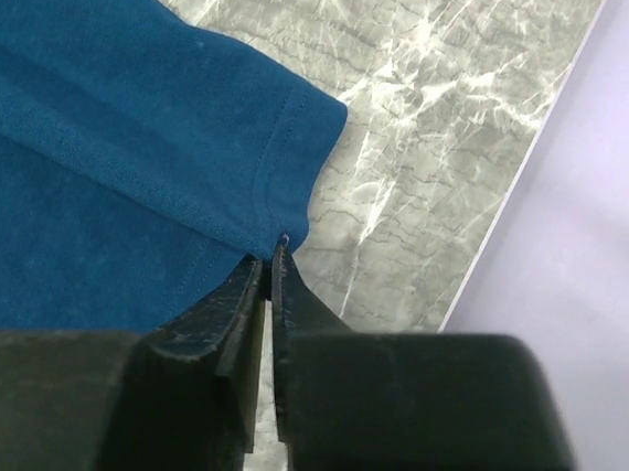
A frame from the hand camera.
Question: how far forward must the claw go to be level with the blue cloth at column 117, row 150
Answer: ~3.3cm

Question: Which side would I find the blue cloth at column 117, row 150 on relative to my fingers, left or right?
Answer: Left

